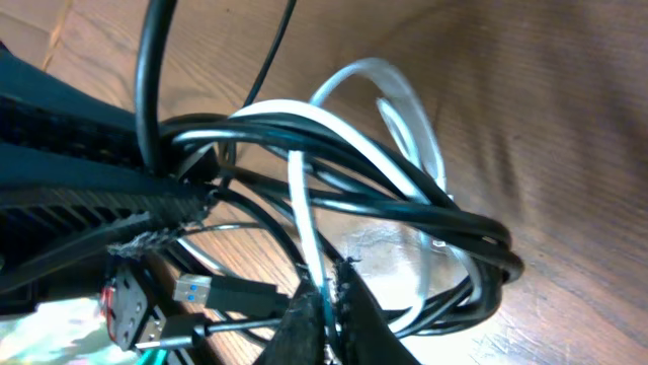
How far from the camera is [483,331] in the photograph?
181mm

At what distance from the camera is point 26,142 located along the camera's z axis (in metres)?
0.079

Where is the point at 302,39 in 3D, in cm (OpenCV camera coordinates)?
(-1.7, -12.5, 28.9)

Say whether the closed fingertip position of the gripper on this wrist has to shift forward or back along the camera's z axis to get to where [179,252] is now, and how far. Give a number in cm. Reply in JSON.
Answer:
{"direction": "forward", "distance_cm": 3.8}

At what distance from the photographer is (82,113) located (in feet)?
0.271

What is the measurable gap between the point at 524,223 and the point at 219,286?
16.0cm

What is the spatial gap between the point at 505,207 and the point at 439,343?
0.290ft

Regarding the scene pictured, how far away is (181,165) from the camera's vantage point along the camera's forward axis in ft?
0.292

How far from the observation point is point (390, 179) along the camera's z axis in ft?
0.286

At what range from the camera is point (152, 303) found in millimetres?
324

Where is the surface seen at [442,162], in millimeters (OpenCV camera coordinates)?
(75, -11, 201)

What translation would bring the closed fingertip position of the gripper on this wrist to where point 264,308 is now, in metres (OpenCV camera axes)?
(-0.023, 0.018, 0.041)

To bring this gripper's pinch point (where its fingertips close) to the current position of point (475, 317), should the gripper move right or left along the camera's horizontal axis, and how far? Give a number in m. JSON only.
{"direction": "right", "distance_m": 0.055}

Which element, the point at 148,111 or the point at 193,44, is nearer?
the point at 148,111

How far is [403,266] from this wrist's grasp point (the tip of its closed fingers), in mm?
130

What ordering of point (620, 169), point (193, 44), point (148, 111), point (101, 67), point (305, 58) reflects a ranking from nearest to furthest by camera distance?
point (148, 111) → point (620, 169) → point (305, 58) → point (193, 44) → point (101, 67)

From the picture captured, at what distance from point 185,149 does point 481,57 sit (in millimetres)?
190

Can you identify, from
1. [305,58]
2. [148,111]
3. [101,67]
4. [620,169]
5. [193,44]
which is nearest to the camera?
[148,111]

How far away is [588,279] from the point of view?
159 millimetres

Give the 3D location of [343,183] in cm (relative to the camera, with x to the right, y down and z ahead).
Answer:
(0.6, 0.1, 8.9)

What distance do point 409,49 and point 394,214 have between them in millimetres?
184

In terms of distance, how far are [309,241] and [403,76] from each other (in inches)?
6.97

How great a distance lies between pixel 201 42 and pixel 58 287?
30.1 cm

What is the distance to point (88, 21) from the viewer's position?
23.32 inches

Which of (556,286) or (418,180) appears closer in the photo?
(418,180)

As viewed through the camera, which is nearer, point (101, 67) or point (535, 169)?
point (535, 169)

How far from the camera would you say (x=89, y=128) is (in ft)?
0.271
